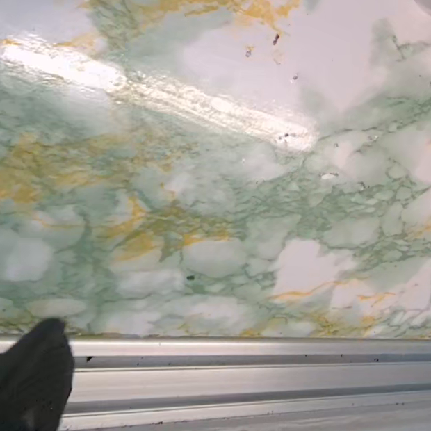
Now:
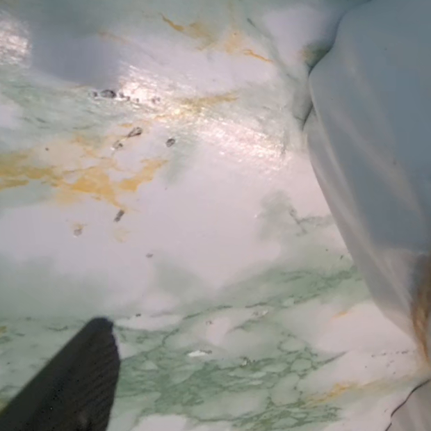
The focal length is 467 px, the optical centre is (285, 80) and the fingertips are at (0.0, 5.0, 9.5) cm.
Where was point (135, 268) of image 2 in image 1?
[286, 89]
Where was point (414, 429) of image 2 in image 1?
out of view
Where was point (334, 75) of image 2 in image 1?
out of view
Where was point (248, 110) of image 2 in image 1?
out of view
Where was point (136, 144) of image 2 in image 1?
out of view
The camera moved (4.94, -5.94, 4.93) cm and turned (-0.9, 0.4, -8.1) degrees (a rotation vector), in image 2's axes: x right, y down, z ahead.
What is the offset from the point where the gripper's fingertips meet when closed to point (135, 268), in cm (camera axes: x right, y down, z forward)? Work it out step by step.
In image 1: (286, 89)
Lens distortion: small
Corrected for the turn = (286, 89) rotated by (0.9, -0.4, 8.1) degrees = (282, 82)
Parallax in y = 82 - 268 = -186 px
Pixels from centre = 82 - 80 = 2 px
Depth = (focal length * move down - pixels from centre * move ahead) / parallax = (467 * (-5.94) - 2 * 4.93) / (-186) = (-2773.98 - 9.86) / (-186) = -2783.84 / (-186) = 15.0 cm
Right of the camera ~ -4.8 cm
Down from the camera ~ 5.7 cm
Offset = (right, down, depth) - fingertips = (-4.8, 5.7, 15.0) - (0.0, 5.0, 9.5) = (-4.8, 0.7, 5.5) cm
Between the fingers? no
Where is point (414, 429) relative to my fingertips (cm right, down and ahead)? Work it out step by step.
In image 1: out of view, so can't triangulate
Depth ~ 25.9 cm
Right of the camera ~ 7.1 cm
Down from the camera ~ 18.2 cm
Offset = (right, down, depth) - fingertips = (7.1, 18.2, 25.9) - (0.0, 5.0, 9.5) = (7.1, 13.2, 16.4) cm
Between the fingers? no
